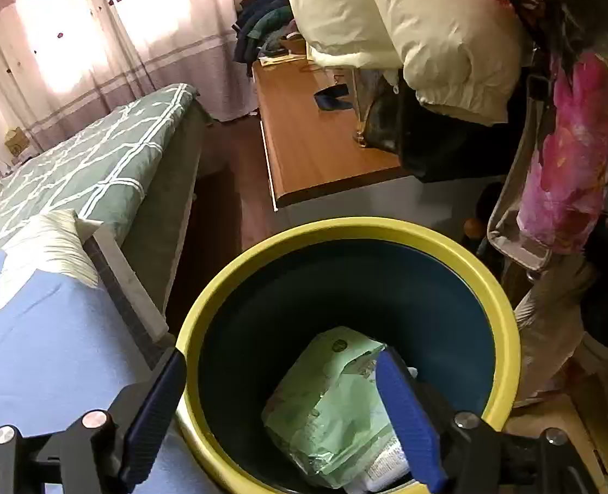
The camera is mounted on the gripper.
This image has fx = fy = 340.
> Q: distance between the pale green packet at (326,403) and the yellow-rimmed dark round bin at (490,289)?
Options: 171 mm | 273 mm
171 mm
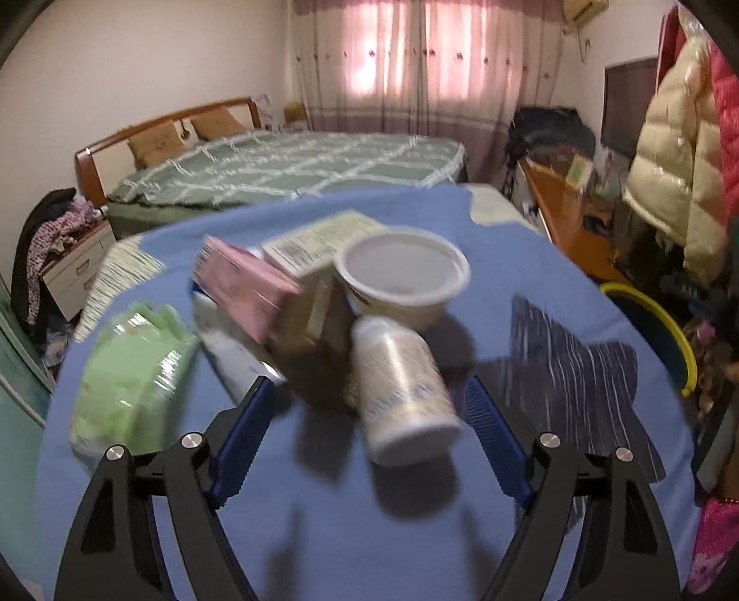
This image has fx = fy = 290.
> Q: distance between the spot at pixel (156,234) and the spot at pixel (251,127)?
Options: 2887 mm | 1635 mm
2887 mm
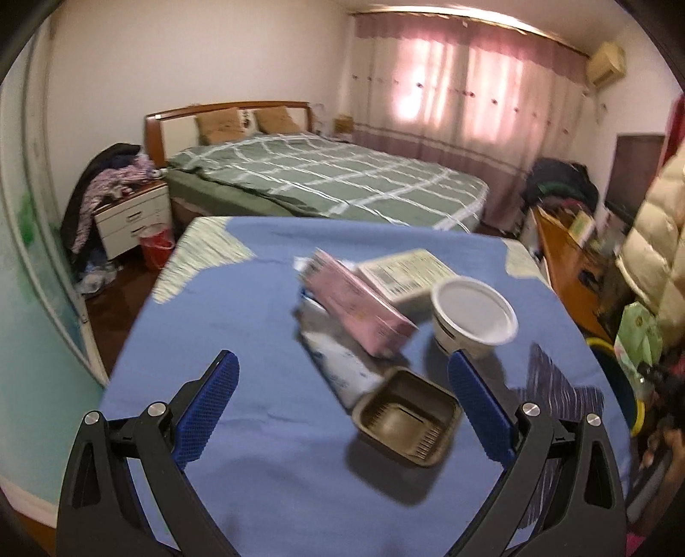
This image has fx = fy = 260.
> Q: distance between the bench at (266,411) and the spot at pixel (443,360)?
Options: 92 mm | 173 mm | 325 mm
173 mm
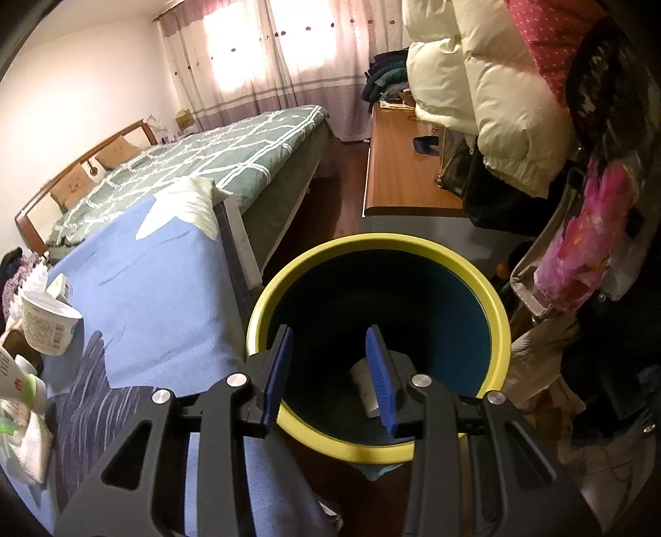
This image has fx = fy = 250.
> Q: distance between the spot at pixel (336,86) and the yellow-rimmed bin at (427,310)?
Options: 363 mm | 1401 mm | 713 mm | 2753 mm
2753 mm
